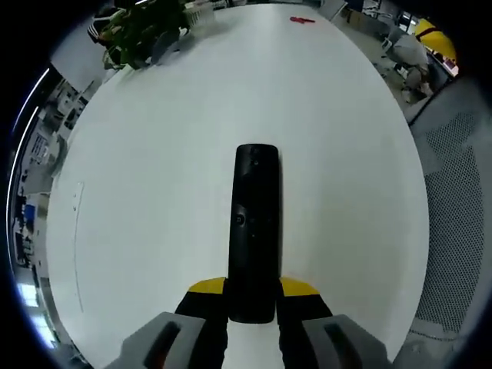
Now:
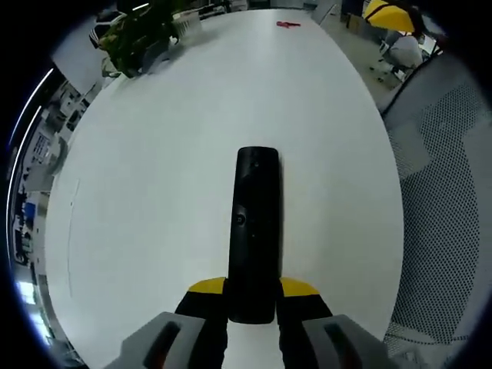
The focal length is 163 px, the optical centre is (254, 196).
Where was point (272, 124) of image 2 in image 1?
[319, 126]
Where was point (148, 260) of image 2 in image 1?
[185, 279]
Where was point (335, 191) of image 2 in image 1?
[380, 199]
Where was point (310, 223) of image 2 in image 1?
[363, 230]
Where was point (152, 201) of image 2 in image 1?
[185, 210]
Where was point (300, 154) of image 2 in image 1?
[350, 161]
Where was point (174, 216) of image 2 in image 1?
[217, 228]
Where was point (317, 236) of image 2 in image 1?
[367, 242]
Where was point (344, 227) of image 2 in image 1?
[387, 232]
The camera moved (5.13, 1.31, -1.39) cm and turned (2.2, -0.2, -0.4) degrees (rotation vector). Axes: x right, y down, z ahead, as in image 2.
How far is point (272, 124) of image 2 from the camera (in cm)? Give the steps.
In image 1: (319, 126)
Lens distortion: too large to triangulate
Depth: about 17.2 cm
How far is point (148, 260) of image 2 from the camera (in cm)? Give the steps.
In image 1: (185, 279)
Lens distortion: too large to triangulate
Depth: about 14.4 cm
